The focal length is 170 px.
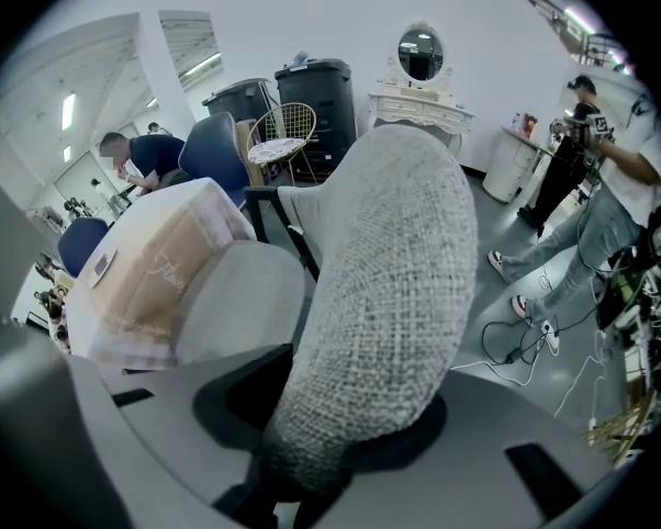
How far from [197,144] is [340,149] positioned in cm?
112.2

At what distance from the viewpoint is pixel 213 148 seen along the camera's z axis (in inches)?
22.31

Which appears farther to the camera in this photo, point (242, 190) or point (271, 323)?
point (242, 190)

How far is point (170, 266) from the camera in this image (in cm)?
31.1

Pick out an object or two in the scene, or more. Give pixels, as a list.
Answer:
- woven backrest (379, 280)

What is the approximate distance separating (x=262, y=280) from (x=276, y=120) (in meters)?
1.84

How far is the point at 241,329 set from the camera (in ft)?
1.16

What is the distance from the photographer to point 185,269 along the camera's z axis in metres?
0.36

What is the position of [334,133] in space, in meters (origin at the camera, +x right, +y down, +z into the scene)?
(0.045, -1.087, 1.172)

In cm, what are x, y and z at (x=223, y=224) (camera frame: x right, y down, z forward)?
(-34.9, -13.4, 47.5)

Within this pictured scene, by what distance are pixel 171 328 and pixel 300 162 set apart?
1627mm

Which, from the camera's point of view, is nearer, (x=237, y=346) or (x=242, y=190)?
(x=237, y=346)

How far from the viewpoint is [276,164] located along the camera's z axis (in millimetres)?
1653

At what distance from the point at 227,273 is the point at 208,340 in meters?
0.20

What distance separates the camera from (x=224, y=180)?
0.67 m

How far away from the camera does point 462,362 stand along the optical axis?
623 millimetres

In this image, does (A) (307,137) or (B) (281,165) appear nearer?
(A) (307,137)

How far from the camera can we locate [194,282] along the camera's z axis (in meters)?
0.39
